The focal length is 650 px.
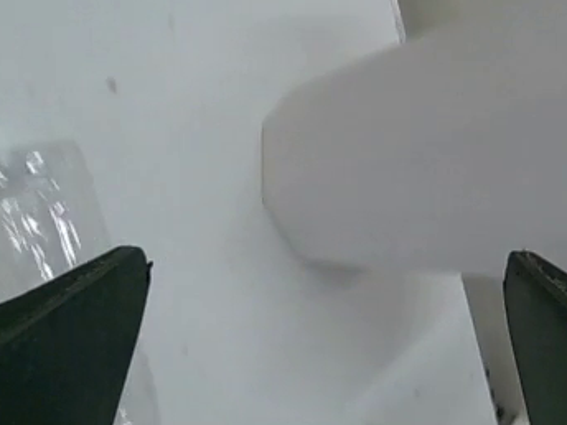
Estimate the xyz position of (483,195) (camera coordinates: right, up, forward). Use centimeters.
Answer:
(11.9, 1.0, 37.5)

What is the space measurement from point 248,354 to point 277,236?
0.10m

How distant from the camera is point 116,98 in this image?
422 mm

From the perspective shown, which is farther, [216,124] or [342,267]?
[342,267]

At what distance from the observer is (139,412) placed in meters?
0.41

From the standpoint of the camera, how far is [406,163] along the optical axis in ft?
1.35

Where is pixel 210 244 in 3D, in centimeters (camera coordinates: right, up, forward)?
(-5.1, -2.3, 46.8)

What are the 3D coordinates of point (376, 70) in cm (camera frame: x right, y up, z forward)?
(6.5, 10.0, 44.6)

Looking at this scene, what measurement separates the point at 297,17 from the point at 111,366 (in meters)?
0.48

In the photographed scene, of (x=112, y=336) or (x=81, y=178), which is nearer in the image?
(x=112, y=336)

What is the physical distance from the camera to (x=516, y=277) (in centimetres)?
13.5

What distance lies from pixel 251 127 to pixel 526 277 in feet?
1.31

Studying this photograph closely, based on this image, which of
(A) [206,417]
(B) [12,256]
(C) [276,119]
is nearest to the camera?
(B) [12,256]

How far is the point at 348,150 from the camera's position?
0.45m

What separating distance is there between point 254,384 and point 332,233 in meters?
0.13

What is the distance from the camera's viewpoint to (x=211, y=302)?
0.47 meters

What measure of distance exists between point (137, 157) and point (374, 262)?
18.7 cm

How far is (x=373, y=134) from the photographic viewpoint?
0.43 metres

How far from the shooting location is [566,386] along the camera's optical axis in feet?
0.34

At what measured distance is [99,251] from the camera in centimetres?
40.4

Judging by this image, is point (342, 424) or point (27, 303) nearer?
point (27, 303)

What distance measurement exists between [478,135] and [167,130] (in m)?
0.21

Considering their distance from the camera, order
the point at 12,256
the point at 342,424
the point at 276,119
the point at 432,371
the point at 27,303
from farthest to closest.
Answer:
the point at 432,371, the point at 342,424, the point at 276,119, the point at 12,256, the point at 27,303
